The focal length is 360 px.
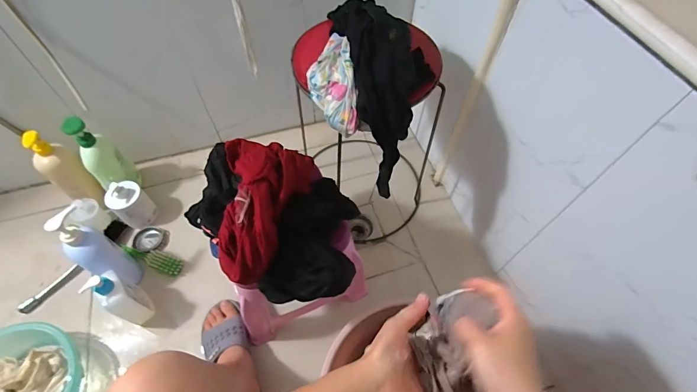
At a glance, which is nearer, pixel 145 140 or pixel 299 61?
pixel 299 61

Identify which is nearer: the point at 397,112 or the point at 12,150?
the point at 397,112

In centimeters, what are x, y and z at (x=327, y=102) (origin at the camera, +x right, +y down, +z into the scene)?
(-3.5, -15.3, 58.4)

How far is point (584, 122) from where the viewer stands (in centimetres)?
54.5

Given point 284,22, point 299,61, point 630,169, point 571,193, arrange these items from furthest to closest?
1. point 284,22
2. point 299,61
3. point 571,193
4. point 630,169

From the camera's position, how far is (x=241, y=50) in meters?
0.896

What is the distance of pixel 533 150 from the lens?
657 mm

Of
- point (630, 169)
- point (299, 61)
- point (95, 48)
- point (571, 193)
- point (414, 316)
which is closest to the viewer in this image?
point (414, 316)

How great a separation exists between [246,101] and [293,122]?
151mm

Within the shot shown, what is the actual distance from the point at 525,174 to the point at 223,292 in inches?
30.27

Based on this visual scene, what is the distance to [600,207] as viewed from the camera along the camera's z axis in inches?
22.11

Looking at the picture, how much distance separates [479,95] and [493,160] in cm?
14.7

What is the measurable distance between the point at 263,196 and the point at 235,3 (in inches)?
20.48

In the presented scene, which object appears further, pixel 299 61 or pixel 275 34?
pixel 275 34

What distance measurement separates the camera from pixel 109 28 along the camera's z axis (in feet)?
2.510

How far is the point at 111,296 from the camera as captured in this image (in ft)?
2.403

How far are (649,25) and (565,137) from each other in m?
0.199

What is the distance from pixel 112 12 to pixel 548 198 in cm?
95.5

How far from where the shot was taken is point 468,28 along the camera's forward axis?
73.9 centimetres

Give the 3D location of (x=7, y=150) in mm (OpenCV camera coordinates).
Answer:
(-1069, -142, 1116)

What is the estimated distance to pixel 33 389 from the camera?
0.748 m

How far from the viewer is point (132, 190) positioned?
0.900 metres

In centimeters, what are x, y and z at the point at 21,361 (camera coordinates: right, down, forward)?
(-70.0, 35.4, 76.0)
